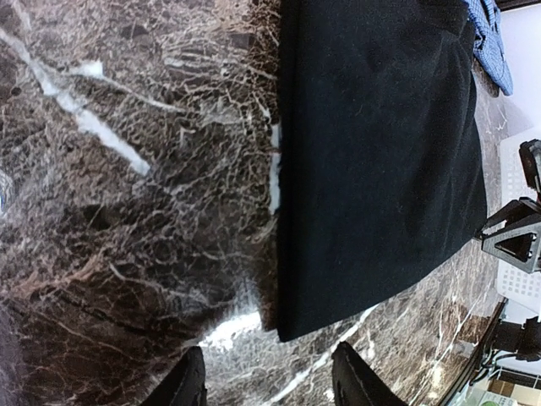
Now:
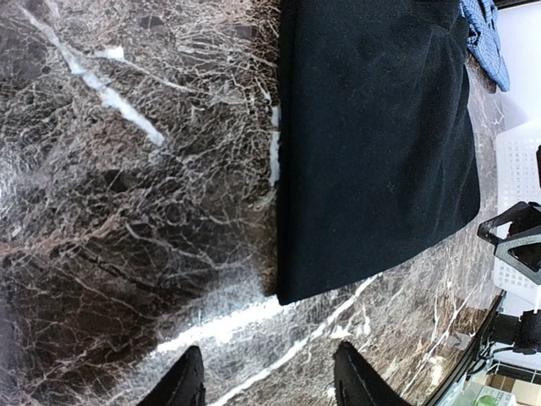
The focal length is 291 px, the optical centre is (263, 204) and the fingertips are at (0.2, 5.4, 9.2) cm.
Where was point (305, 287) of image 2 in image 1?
[309, 319]
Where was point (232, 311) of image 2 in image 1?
[229, 349]
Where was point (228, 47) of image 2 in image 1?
[222, 58]
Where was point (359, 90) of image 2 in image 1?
[367, 104]
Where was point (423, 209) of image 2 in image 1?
[433, 228]
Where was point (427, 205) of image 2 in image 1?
[436, 224]
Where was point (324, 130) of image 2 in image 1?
[329, 151]
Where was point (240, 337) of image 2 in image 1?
[239, 374]
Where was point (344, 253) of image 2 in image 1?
[350, 282]
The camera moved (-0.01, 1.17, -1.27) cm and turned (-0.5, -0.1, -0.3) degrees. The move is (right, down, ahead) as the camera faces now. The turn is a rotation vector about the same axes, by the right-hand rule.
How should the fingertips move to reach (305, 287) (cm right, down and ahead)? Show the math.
In image 1: (309, 319)
Lens distortion: too large to triangulate
Depth ≈ 13.4 cm
Right of the camera ≈ 2.0 cm
Down from the camera ≈ 4.0 cm
From the fingertips = (right, down, depth) - fingertips = (2.0, 4.0, 13.4) - (0.2, 5.4, 9.2) = (1.8, -1.4, 4.2) cm
Between the fingers? no
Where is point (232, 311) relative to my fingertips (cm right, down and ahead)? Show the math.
In image 1: (229, 349)
Lens distortion: too large to triangulate
Depth ≈ 12.4 cm
Right of the camera ≈ -1.4 cm
Down from the camera ≈ 4.8 cm
From the fingertips = (right, down, depth) - fingertips = (-1.4, 4.8, 12.4) - (0.2, 5.4, 9.2) = (-1.6, -0.6, 3.2) cm
Between the fingers? no
